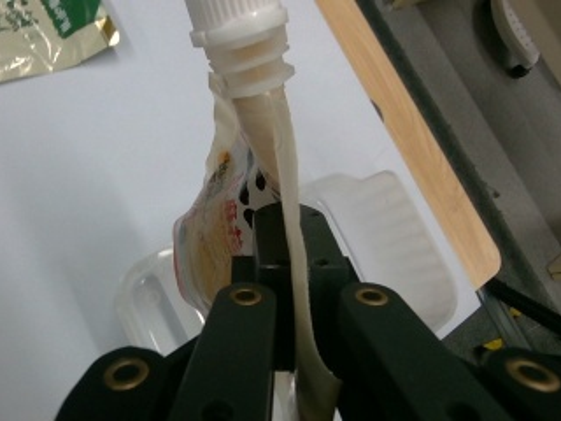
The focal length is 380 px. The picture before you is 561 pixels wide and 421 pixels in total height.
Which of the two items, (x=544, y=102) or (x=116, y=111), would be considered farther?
(x=544, y=102)

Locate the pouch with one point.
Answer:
[220, 237]

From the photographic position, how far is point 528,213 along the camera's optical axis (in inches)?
59.03

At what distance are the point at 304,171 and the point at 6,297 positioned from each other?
278 millimetres

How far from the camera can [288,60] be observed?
1.392 feet

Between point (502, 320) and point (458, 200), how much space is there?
3.298ft

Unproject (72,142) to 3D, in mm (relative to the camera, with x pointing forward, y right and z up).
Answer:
(305, -174, 57)

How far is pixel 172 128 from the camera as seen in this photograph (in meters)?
0.346

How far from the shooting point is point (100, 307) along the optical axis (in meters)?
0.281

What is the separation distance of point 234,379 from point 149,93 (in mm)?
343

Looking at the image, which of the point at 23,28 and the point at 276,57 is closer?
the point at 276,57

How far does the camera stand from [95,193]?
302 mm

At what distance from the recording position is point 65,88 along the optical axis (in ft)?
1.033

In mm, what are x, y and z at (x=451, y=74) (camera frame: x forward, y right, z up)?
(1541, 666, 533)

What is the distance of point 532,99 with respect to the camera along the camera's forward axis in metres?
1.705

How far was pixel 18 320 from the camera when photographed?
0.256 metres

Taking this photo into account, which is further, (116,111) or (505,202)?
(505,202)

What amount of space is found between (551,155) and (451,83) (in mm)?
540
